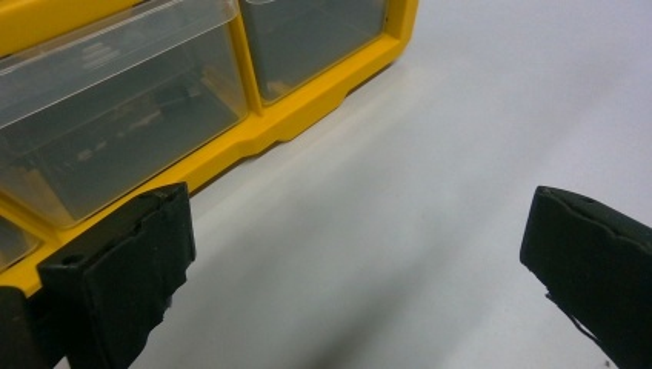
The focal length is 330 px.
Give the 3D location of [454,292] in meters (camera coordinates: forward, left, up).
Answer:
(0.168, -0.065, -0.054)

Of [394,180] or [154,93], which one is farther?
[394,180]

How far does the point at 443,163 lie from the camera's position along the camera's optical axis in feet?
0.70

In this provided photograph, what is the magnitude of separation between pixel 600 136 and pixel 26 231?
32.6 centimetres

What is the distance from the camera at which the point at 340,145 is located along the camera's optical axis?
0.725 feet

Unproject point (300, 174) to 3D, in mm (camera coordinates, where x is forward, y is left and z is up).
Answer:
(208, 16, 7)

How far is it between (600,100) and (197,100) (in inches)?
10.84

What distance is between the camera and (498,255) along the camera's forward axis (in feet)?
0.58

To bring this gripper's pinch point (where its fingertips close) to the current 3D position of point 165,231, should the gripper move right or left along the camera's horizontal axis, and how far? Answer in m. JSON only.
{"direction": "left", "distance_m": 0.046}

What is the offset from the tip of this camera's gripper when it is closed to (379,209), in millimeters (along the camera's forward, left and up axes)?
(80, -21, -7)

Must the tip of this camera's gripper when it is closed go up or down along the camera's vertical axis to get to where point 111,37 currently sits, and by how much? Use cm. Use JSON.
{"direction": "up", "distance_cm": 5.9}

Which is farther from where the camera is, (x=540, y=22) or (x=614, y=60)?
(x=540, y=22)

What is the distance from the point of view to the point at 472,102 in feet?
0.80

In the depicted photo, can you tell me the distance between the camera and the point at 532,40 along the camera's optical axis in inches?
11.12

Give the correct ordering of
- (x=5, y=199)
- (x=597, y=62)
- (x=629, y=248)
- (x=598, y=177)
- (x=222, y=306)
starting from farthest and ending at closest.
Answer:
1. (x=597, y=62)
2. (x=598, y=177)
3. (x=222, y=306)
4. (x=5, y=199)
5. (x=629, y=248)

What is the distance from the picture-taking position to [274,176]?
0.682 feet

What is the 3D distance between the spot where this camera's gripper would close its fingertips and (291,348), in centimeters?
8.3

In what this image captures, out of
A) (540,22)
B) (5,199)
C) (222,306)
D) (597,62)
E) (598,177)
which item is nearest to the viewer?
(5,199)

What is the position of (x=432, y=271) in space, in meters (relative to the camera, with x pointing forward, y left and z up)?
(0.174, -0.056, -0.045)

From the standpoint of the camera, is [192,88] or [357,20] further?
[357,20]

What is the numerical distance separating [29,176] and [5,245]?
0.04 metres

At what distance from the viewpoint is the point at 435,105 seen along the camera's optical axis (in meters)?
0.24

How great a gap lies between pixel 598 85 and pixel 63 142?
1.110 ft

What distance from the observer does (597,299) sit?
0.229ft

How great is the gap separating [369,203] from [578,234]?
12.8 cm

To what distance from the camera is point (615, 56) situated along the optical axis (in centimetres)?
27.0

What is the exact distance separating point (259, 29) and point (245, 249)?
0.371 feet
